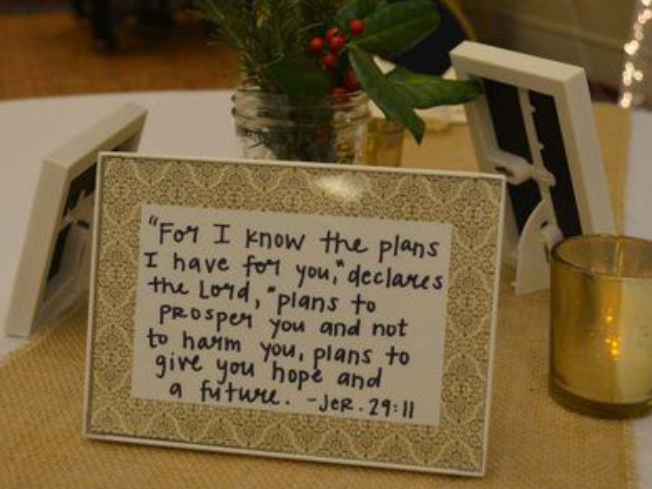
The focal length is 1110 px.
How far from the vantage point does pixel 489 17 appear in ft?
21.7

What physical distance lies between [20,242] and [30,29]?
246 inches

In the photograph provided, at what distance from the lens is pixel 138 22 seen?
6.93 metres

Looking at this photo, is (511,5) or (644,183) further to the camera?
(511,5)

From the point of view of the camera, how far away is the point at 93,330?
27.2 inches

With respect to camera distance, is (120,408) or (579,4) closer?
(120,408)

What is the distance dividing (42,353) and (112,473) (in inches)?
7.3

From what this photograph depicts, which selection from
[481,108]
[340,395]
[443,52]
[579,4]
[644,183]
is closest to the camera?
[340,395]

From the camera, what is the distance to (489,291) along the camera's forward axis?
66cm

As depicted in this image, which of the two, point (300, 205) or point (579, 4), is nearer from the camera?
point (300, 205)

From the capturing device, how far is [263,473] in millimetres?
668

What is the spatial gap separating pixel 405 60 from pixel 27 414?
4.43 ft

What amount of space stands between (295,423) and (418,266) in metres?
0.12

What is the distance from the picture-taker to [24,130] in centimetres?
147

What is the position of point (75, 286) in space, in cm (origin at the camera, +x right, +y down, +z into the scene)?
(-21, 3, 91)

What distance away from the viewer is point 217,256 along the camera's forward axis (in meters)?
0.69

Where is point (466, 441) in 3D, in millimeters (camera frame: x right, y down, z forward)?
(83, 116, 663)

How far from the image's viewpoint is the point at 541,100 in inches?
33.1

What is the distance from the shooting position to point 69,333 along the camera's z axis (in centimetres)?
85

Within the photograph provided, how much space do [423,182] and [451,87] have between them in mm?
172

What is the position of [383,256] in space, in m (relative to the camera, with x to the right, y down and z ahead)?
(0.03, 0.01, 0.67)

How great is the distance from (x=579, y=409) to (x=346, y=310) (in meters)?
0.18

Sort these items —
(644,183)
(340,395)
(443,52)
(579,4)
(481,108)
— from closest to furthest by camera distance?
(340,395) → (481,108) → (644,183) → (443,52) → (579,4)
